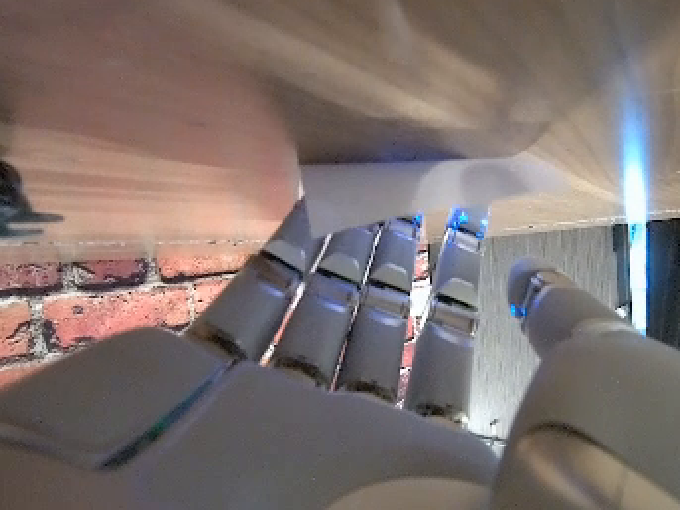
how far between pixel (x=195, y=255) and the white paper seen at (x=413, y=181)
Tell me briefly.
roughly 64.1 cm
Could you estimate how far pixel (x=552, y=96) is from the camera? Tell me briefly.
Estimated at 9.9 cm.
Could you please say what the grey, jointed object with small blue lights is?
It is a robotic hand with several fingers and a thumb.
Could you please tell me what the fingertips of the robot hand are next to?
The fingertips are next to a thin, white, paper-like sheet by the wooden surface.
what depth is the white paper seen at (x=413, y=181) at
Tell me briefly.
About 14.7 cm from the camera.
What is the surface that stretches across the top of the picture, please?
A light wooden surface
